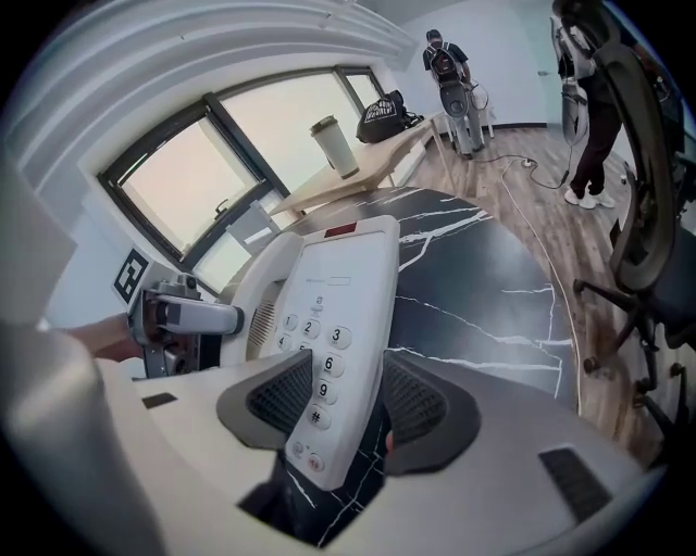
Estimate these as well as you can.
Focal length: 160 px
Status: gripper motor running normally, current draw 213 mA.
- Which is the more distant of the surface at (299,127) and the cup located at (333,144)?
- The surface at (299,127).
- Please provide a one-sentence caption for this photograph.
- A gripper reaches around a white object on a dark marbled table in a room with two people in the background.
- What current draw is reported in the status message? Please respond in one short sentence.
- The reported current draw is 213 mA.
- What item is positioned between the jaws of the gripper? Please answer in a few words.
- A white telephone with a keypad
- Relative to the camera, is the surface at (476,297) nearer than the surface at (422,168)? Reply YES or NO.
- YES.
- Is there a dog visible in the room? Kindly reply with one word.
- No
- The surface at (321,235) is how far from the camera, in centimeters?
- 16.7 cm.
